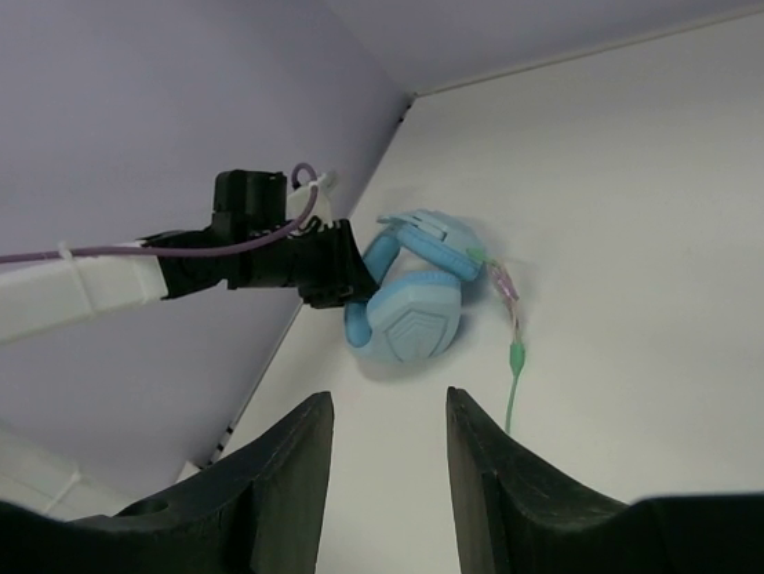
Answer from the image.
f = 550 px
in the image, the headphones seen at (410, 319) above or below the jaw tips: Above.
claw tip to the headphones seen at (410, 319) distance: 40.7 cm.
